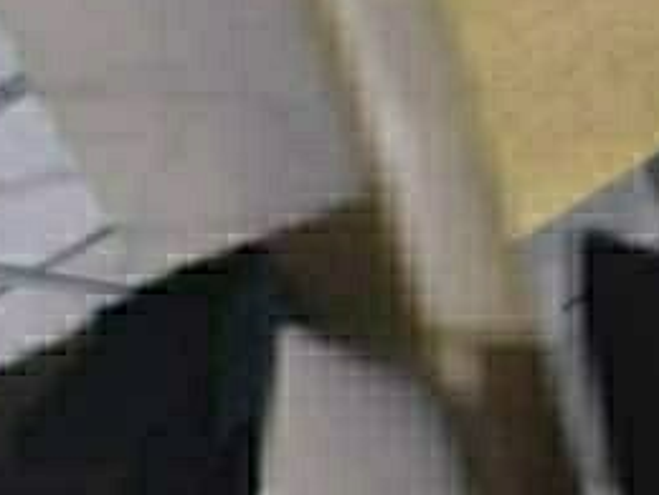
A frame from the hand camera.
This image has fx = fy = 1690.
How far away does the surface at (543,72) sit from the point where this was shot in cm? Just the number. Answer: 64.1
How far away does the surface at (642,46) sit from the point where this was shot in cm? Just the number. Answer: 65.9
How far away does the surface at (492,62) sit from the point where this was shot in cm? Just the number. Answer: 62.3
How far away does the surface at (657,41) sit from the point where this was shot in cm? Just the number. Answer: 66.1
